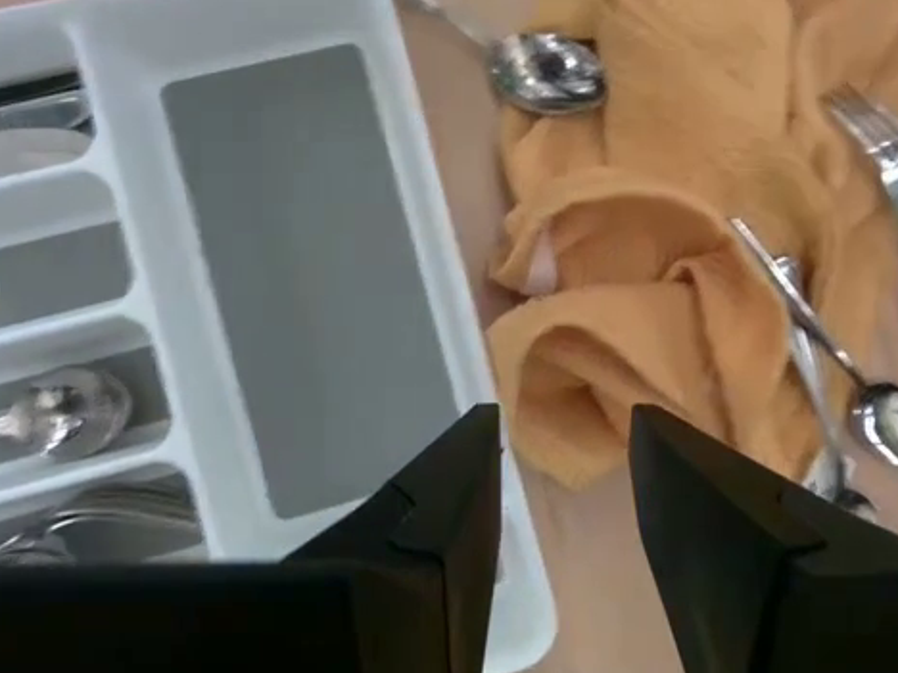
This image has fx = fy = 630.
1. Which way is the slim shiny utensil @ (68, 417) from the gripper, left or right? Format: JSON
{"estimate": "left"}
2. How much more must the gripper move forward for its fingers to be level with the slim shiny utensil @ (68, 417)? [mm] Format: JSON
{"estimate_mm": 135}
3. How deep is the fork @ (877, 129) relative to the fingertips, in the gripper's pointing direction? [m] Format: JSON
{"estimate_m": 0.219}
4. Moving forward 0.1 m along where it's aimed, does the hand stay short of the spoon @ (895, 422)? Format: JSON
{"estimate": true}
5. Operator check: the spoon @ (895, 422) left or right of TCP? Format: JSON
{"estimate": "right"}
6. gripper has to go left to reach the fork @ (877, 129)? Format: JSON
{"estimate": false}
